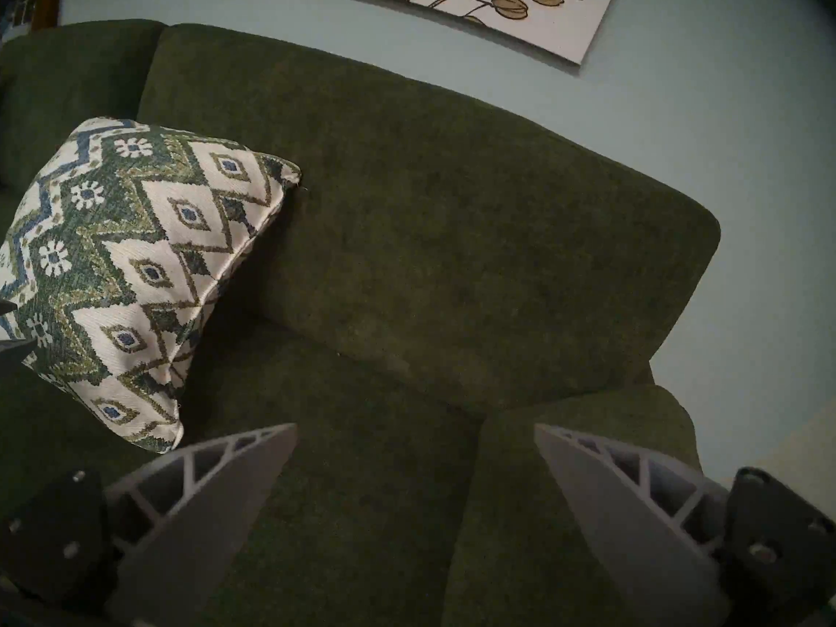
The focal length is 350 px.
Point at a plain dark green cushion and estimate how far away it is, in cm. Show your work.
Pixel: (456, 247)
Opposite edges: (340, 351), (460, 95)
Span in pixels = sqrt((460 - 340)^2 + (351 - 95)^2) = 283 px
Actual span ≈ 43.4 cm
Distance = focal length * actual span / span in pixels = 350 * 43.4 / 283 = 53.7 cm
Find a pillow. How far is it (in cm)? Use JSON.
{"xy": [132, 230], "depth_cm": 34.9}
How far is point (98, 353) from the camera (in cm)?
32.4
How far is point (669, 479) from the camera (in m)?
0.070
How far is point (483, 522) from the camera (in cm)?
39.4
